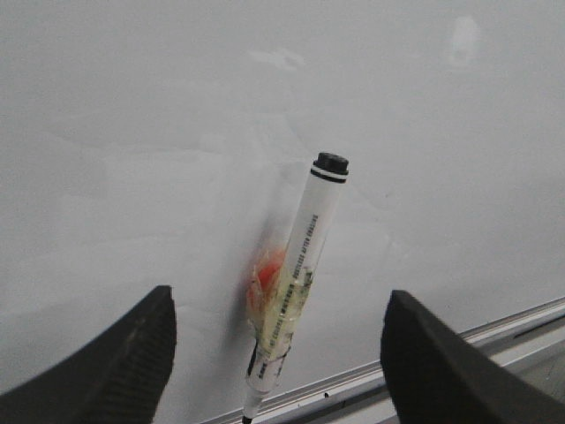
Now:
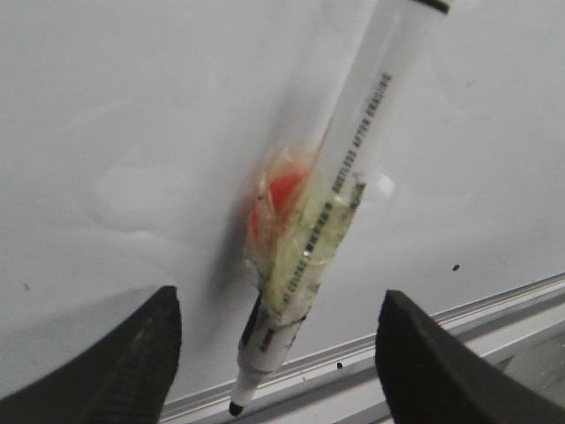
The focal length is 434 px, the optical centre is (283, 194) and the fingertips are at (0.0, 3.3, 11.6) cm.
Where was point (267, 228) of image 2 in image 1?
[258, 299]
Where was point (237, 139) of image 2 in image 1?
[237, 249]
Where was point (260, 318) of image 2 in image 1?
[257, 357]
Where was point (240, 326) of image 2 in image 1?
[246, 364]
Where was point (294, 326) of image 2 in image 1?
[278, 360]
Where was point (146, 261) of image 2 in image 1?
[185, 324]
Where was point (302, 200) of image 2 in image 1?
[277, 283]
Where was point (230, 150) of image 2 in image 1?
[233, 256]
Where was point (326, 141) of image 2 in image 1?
[288, 249]
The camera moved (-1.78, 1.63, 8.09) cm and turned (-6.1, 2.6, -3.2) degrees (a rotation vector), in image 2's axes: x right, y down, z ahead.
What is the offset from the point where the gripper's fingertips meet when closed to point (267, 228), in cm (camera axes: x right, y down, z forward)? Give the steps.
Match in image 1: (258, 299)
Lens distortion: small
With the camera's turn undone = (258, 299) rotated by (6.1, -2.6, 3.2) degrees = (234, 249)
Disparity in x = 234 - 267 = -33 px
Pixels from centre = 234 - 283 = -49 px
Depth = (focal length * move right - pixels from centre * move ahead) / disparity = (434 * (-1.78) - (-49) * 8.09) / (-33) = (-772.52 - (-396.41)) / (-33) = -376.11 / (-33) = 11.4 cm
Right of the camera = (x - centre x) * depth / focal length = (267 - 283) * 11.4 / 434 = -0.4 cm
Down from the camera = (y - centre y) * depth / focal length = (228 - 194) * 11.4 / 434 = 0.9 cm
From the fingertips = (right, down, depth) - fingertips = (-0.4, 0.9, 11.4) - (0.0, 3.3, 11.6) = (-0.4, -2.4, -0.2) cm
Would the fingertips close on that exact spot? no
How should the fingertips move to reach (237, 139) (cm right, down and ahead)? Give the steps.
Match in image 1: (237, 249)
Lens distortion: small
With the camera's turn undone = (237, 249) rotated by (6.1, -2.6, 3.2) degrees = (216, 200)
Disparity in y = 200 - 139 = 61 px
Pixels from centre = 200 - 194 = 6 px
Depth = (focal length * move down - pixels from centre * move ahead) / disparity = (434 * 1.63 - 6 * 8.09) / 61 = (707.42 - 48.54) / 61 = 658.88 / 61 = 10.8 cm
Right of the camera = (x - centre x) * depth / focal length = (237 - 283) * 10.8 / 434 = -1.1 cm
Down from the camera = (y - centre y) * depth / focal length = (139 - 194) * 10.8 / 434 = -1.4 cm
From the fingertips = (right, down, depth) - fingertips = (-1.1, -1.4, 10.8) - (0.0, 3.3, 11.6) = (-1.1, -4.7, -0.8) cm
Would the fingertips close on that exact spot? no
